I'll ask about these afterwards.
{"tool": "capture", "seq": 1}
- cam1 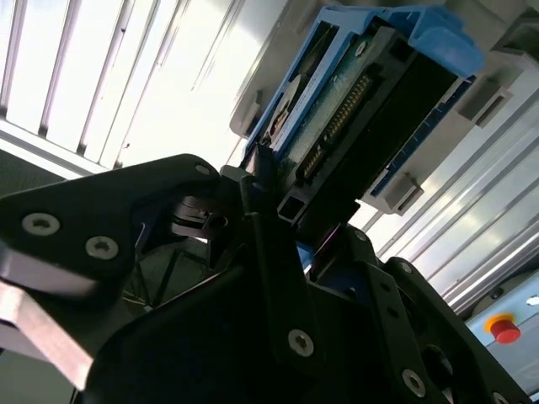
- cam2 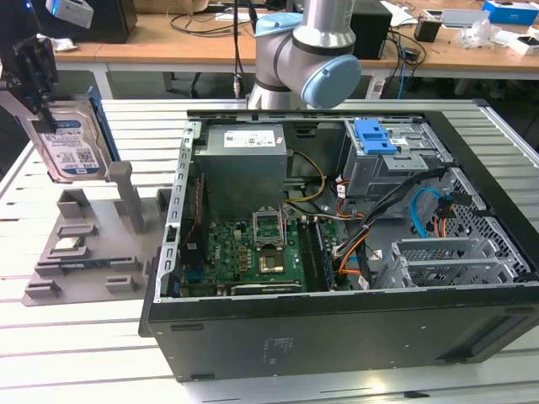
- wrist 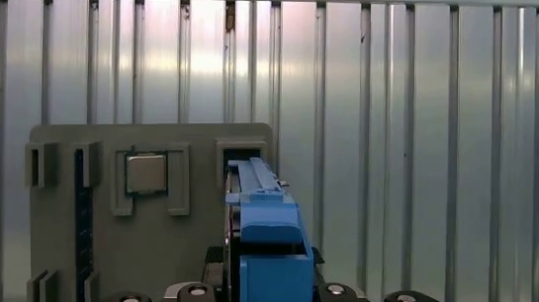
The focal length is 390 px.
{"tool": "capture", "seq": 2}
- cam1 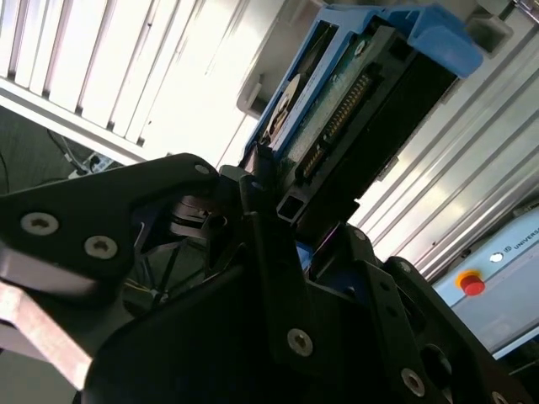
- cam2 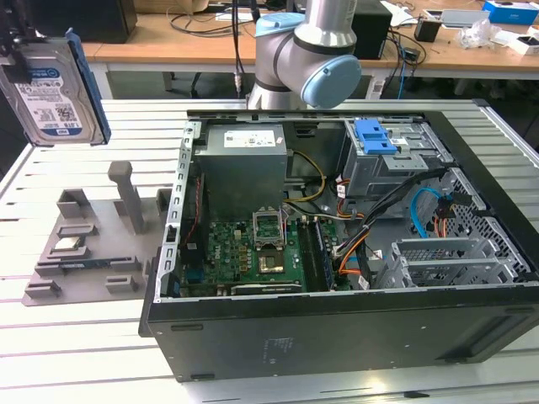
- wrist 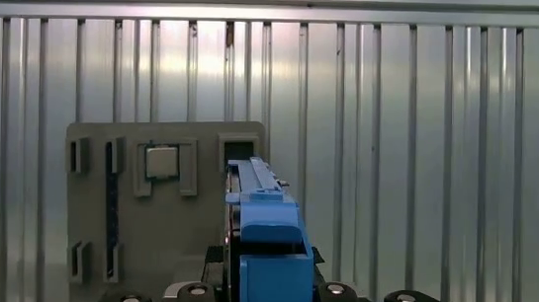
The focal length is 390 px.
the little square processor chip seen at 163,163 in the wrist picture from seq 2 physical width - 3.2 centimeters
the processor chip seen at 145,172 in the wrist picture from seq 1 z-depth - 32.6 centimeters
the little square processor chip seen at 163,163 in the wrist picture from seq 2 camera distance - 40.5 centimeters
